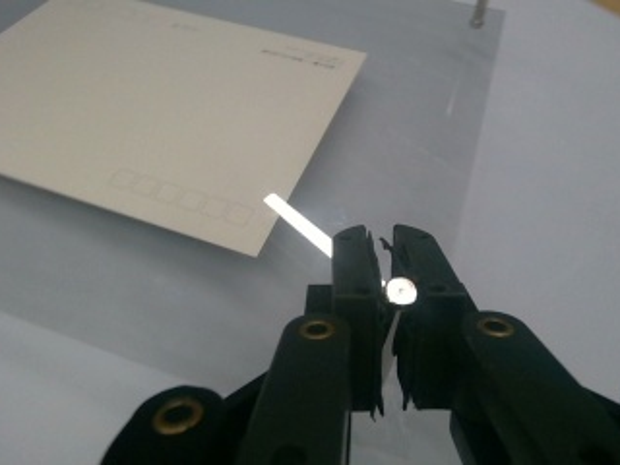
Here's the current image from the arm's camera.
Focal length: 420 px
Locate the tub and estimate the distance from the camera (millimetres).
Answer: I can't spot any tub.
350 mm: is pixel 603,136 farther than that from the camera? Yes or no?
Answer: No.
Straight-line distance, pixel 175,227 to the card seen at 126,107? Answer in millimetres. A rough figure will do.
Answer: 79 mm.
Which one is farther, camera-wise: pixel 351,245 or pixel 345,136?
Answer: Pixel 345,136.
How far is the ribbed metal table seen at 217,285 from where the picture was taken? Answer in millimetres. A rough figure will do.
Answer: I can't answer that: there isn't a ribbed metal table in the photo.
